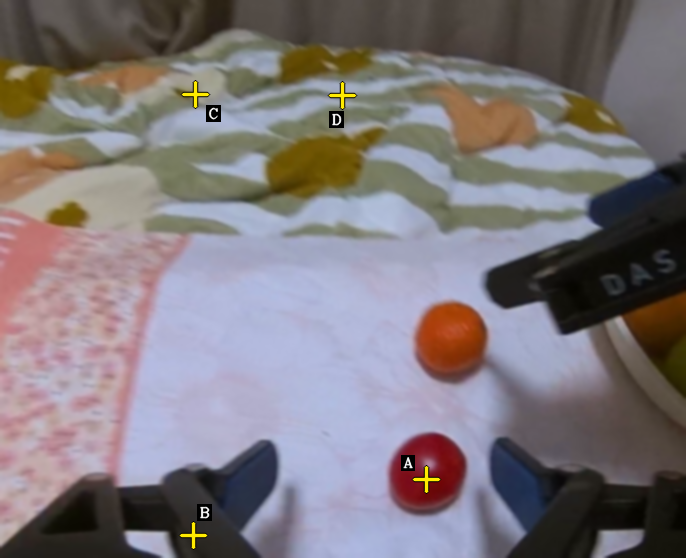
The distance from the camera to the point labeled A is 16.5 cm.
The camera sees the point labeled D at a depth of 86.5 cm.
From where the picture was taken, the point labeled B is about 7.0 cm away.
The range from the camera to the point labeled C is 86.3 cm.
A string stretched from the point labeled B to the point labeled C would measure 95.0 cm.
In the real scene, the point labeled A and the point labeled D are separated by 83.5 cm, point to point.
